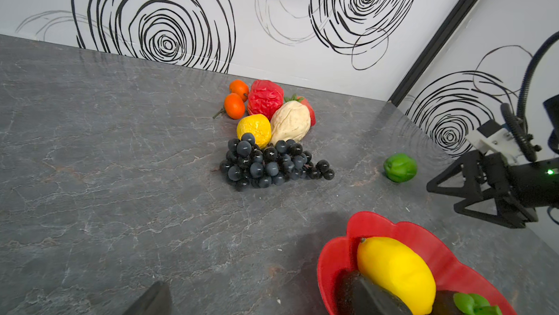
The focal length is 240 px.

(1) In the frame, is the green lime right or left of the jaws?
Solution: Right.
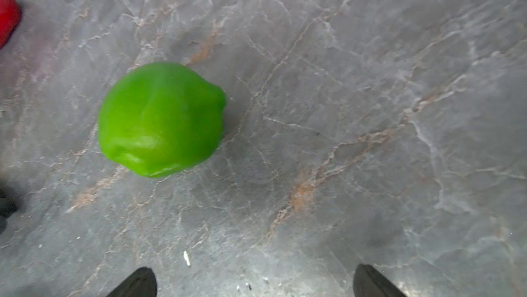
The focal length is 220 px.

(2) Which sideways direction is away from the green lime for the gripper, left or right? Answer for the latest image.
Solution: Right.
